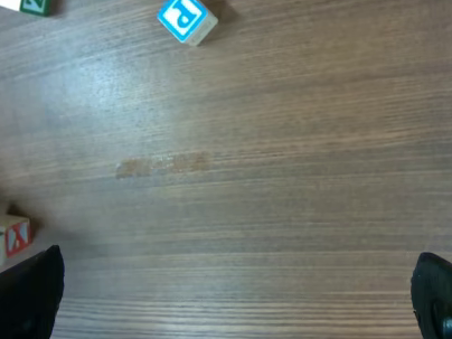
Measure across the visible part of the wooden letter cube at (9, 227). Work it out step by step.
Physical size ≈ 3.8 cm
Opposite edges: (0, 217), (26, 247)
Size in pixels = √((26 - 0)² + (247 - 217)²) = 40 px
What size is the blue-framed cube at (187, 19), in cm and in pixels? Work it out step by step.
Physical size ≈ 3.7 cm
Opposite edges: (169, 0), (204, 36)
Size in pixels = √((204 - 169)² + (36 - 0)²) = 50 px
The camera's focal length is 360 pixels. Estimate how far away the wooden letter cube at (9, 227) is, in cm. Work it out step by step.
Distance = focal length × physical size / size in pixels = 360 × 3.8 / 40 = 34.2 cm
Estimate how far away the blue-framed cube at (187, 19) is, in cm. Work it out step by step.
Distance = focal length × physical size / size in pixels = 360 × 3.7 / 50 = 26.6 cm
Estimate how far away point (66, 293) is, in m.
0.36
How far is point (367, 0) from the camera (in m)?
0.26
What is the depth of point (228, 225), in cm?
31.3
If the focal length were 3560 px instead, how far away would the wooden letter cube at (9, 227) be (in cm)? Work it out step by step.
Distance = focal length × physical size / size in pixels = 3560 × 3.8 / 40 = 338.2 cm
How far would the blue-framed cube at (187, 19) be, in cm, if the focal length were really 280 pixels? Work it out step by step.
Distance = focal length × physical size / size in pixels = 280 × 3.7 / 50 = 20.7 cm
